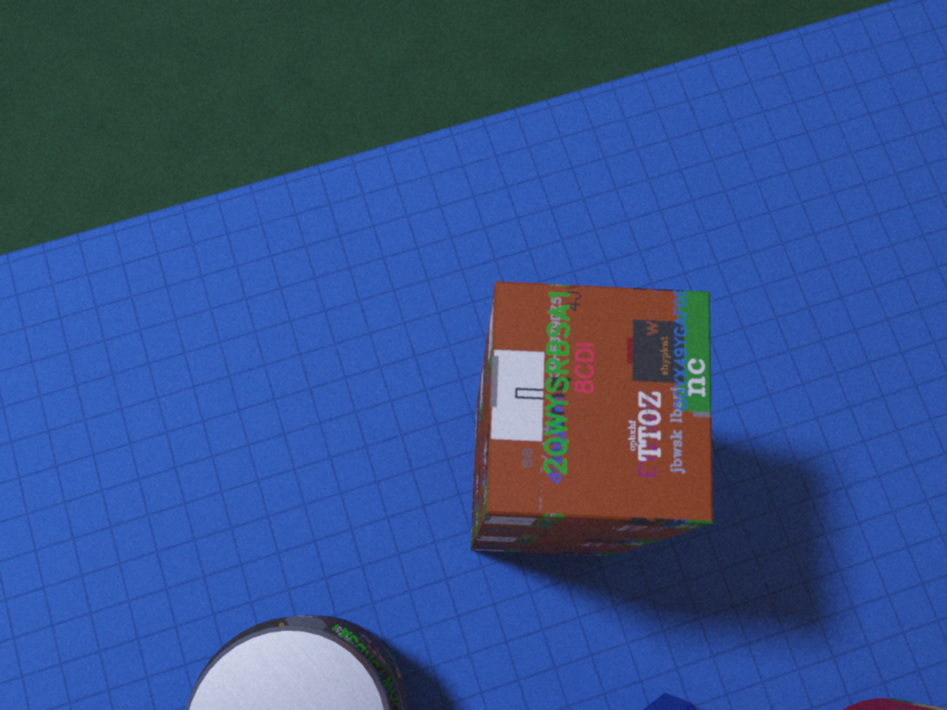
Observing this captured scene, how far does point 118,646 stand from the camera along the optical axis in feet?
1.64

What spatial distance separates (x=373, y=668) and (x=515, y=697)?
0.11m

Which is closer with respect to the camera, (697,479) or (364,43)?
(697,479)

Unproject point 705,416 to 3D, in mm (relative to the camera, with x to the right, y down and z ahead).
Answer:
(72, 19, 323)

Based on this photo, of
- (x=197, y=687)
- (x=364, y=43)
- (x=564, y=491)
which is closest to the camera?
(x=564, y=491)

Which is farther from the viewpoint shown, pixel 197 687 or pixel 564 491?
pixel 197 687

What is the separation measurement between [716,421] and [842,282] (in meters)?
0.10

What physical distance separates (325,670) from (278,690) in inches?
0.76

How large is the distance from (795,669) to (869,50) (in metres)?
0.34

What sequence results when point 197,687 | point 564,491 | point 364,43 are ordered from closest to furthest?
point 564,491, point 197,687, point 364,43

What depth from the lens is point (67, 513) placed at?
0.51m

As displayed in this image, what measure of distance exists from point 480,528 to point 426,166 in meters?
0.25

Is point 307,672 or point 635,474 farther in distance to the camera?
point 307,672

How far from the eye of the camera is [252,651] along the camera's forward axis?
40.8 cm

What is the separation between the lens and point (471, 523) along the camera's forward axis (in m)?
0.52

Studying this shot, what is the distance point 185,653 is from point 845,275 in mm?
387

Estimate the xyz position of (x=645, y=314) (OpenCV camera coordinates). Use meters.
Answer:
(0.054, -0.013, 0.330)

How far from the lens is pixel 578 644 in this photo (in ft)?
1.66

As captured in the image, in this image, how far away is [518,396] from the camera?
0.32 meters

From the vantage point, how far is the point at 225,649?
0.41m

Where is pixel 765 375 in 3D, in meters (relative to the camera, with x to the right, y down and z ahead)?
(0.151, 0.010, 0.539)

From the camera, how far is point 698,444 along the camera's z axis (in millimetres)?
320

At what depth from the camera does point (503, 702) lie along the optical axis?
1.633 ft
